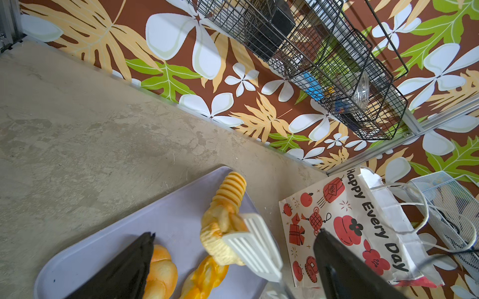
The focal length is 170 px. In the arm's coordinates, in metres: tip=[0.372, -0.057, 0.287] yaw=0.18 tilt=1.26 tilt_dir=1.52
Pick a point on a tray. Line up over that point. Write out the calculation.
Tray: at (170, 217)
Spot straight below the gripper: (138, 282)
Offset right in the picture ≈ 0.023 m
Offset up in the picture ≈ 0.097 m
Picture right, in the arm's axes = (cos(yaw), sin(yaw)) = (cos(0.18), sin(0.18)) = (0.984, 0.179)
Picture up, in the arm's axes = (-sin(yaw), cos(yaw)) = (-0.179, 0.984)
Move = offset right × picture right + offset up × picture up = 0.023 × (0.984, 0.179) + 0.097 × (-0.179, 0.984) = (0.005, 0.100) m
Goal = tip + move = (0.372, -0.057) + (0.005, 0.100) = (0.377, 0.043) m
Distance to move = √(0.005² + 0.100²) = 0.100 m
Lined up already (within 0.02 m)? 0.100 ≥ 0.02, so no
